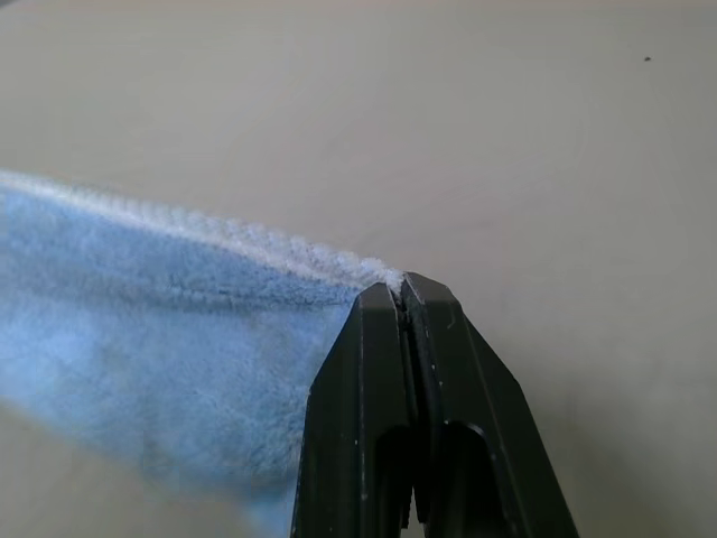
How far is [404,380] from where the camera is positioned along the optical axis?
6.6 centimetres

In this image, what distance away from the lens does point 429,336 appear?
2.75 inches

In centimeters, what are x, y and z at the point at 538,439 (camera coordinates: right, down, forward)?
(2.5, 2.3, 6.0)

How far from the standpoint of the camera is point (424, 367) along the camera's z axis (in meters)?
0.07

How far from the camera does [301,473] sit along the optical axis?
0.06 m

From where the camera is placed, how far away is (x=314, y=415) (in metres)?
0.06

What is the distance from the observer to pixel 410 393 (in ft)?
0.22

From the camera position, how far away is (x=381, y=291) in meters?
0.09

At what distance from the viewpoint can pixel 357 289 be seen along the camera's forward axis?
0.331ft

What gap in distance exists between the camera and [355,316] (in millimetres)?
77
